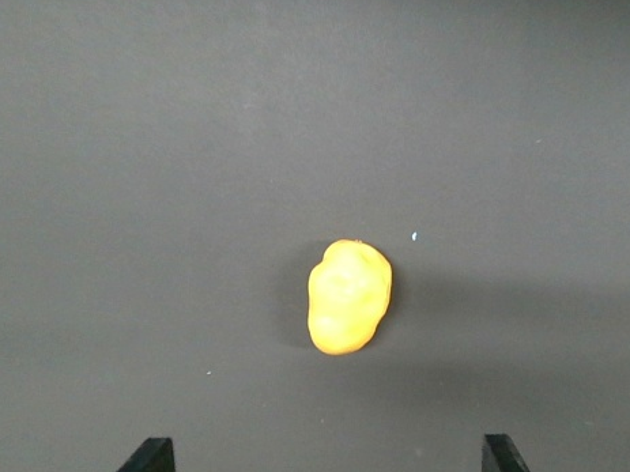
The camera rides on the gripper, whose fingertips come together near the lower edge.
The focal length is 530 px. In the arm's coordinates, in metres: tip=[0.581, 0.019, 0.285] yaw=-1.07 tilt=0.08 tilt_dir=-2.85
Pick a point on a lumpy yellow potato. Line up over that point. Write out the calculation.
Lumpy yellow potato: pixel (351, 282)
Where the gripper would land: (355, 299)
Offset right in the image ≈ -0.002 m
Offset up in the image ≈ 0.013 m
Image right, in the arm's axes = (cos(yaw), sin(yaw)) = (cos(-1.07), sin(-1.07)) = (0.480, -0.877)
Image up, in the arm's axes = (-sin(yaw), cos(yaw)) = (0.877, 0.480)
Move = offset right × image right + offset up × image up = -0.002 × (0.480, -0.877) + 0.013 × (0.877, 0.480) = (0.010, 0.008) m
Goal = tip + move = (0.581, 0.019) + (0.010, 0.008) = (0.591, 0.027) m
Length of the move = √(0.010² + 0.008²) = 0.013 m
Lined up already (within 0.02 m)? 0.013 < 0.02, so yes
